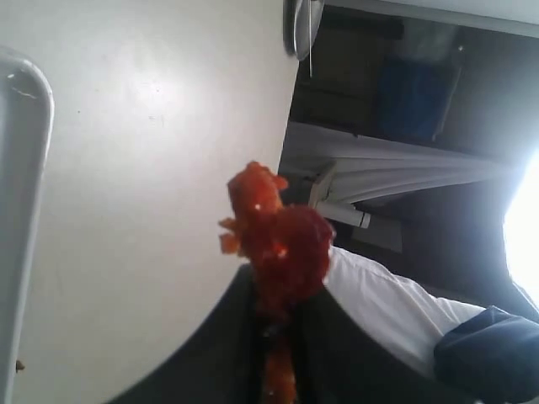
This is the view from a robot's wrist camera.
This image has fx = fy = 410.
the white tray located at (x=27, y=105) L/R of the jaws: left
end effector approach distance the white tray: 4.4 inches
